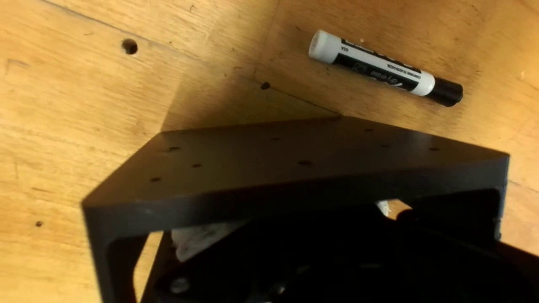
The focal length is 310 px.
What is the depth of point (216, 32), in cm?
20.2
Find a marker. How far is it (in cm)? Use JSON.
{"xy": [332, 49], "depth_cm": 20.0}
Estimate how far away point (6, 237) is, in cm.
20.7
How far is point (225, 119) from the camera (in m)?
0.22
